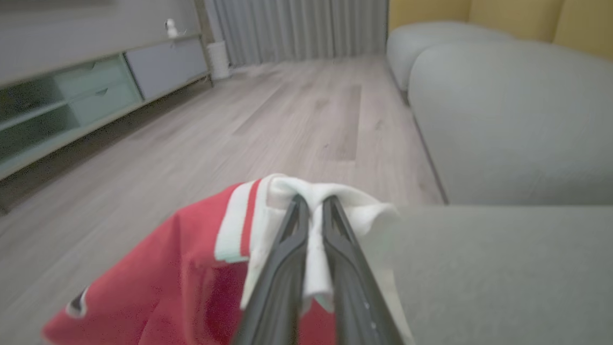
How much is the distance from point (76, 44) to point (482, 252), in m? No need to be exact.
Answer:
2.4 m
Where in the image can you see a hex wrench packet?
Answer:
The camera can't see the hex wrench packet from here.
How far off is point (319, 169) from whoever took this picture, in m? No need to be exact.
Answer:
1.1 m
